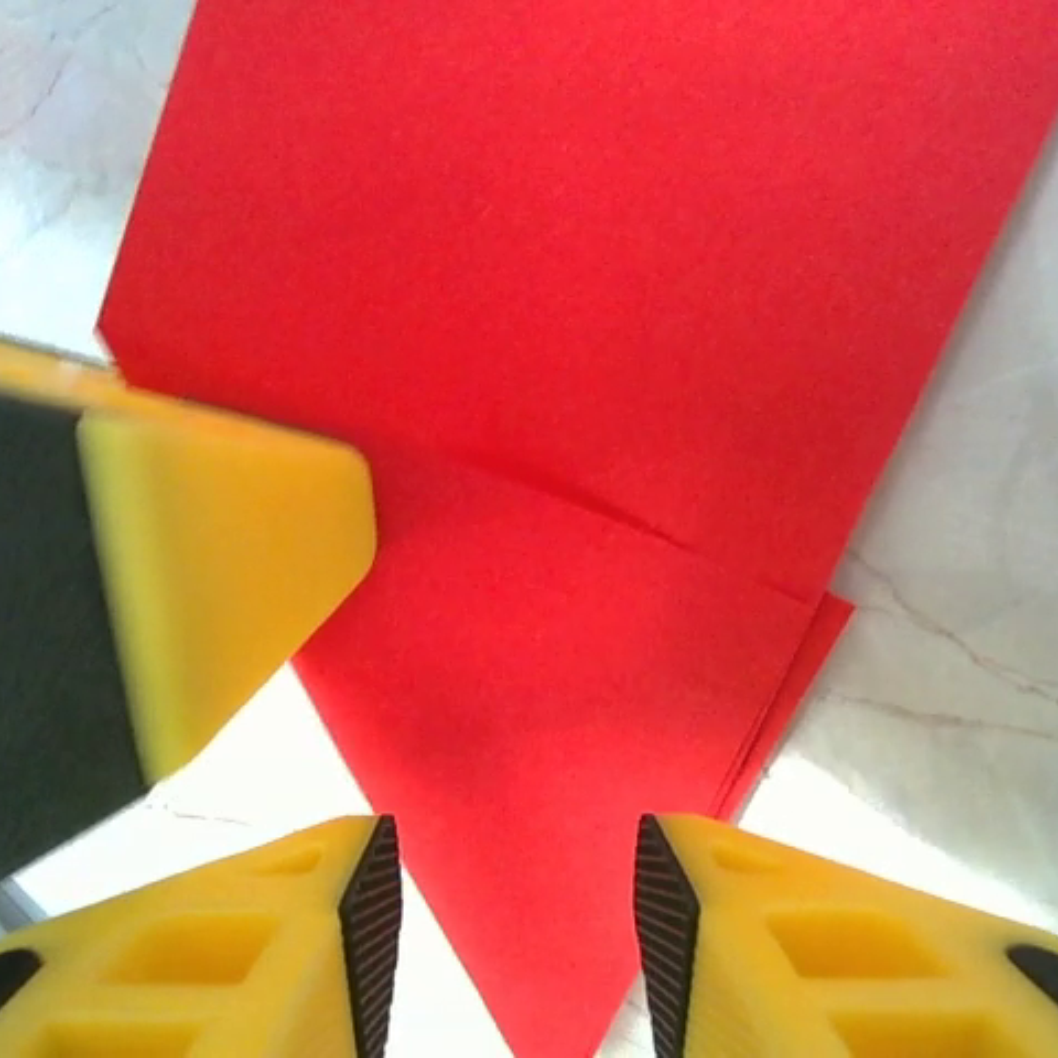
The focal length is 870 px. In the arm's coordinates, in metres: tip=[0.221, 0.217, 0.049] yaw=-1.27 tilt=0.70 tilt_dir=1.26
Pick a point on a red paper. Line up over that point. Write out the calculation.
Red paper: at (516, 748)
Going straight down, the gripper lands at: (668, 757)
Gap right in the picture ≈ -0.022 m
Gap up in the picture ≈ -0.001 m
Picture right, in the arm's axes = (cos(yaw), sin(yaw)) = (cos(-1.27), sin(-1.27)) = (0.296, -0.955)
Picture up, in the arm's axes = (-sin(yaw), cos(yaw)) = (0.955, 0.296)
Move = gap right · picture right + gap up · picture up = -0.022 · (0.296, -0.955) + (-0.001) · (0.955, 0.296) = (-0.007, 0.021) m
Target = tip + move = (0.221, 0.217) + (-0.007, 0.021) = (0.214, 0.238) m
Length of the move = √((-0.007)² + 0.021²) = 0.022 m
Lined up before the move (within 0.02 m)? 0.022 ≥ 0.02, so no
